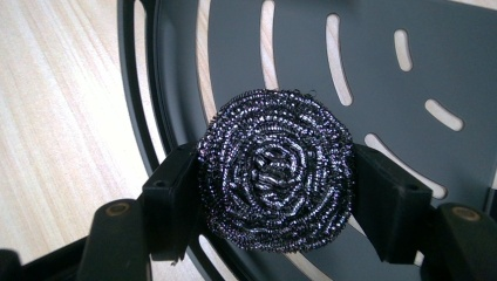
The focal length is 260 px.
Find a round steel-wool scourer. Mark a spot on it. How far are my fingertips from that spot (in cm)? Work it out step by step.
Where the fingertips would meet: at (268, 155), depth ≈ 11.2 cm
Round steel-wool scourer: at (274, 148), depth ≈ 7.1 cm
Forward = object depth - fingertip depth = 7.1 - 11.2 = -4.1 cm
Right of the fingertips ≈ -0.1 cm
Down from the fingertips ≈ -0.4 cm
Straight-line distance = √(forward² + right² + down²) = √((-4.1)² + (-0.1)² + (-0.4)²) = 4.1 cm
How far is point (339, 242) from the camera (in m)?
0.152
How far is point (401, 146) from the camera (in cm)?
15.2
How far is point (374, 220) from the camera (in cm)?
7.2
